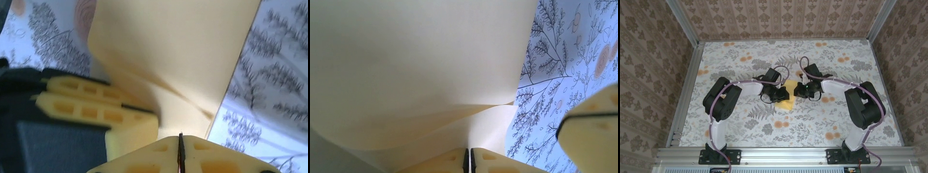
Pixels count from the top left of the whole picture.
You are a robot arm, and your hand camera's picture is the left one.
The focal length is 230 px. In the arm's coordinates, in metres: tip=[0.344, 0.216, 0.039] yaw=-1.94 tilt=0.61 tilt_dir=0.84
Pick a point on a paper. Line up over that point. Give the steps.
Paper: pixel (188, 5)
Going straight down, the gripper lands at: (211, 116)
Offset right in the picture: about -0.013 m
Offset up in the picture: about 0.055 m
Picture right, in the arm's axes = (cos(yaw), sin(yaw)) = (cos(-1.94), sin(-1.94)) = (-0.361, -0.933)
Picture up, in the arm's axes = (-sin(yaw), cos(yaw)) = (0.933, -0.361)
Move = offset right * picture right + offset up * picture up = -0.013 * (-0.361, -0.933) + 0.055 * (0.933, -0.361) = (0.056, -0.008) m
New position = tip + move = (0.344, 0.216) + (0.056, -0.008) = (0.400, 0.208) m
Length of the move = sqrt(0.056^2 + (-0.008)^2) = 0.057 m
Lined up before moving (within 0.02 m)? 0.057 >= 0.02, so no
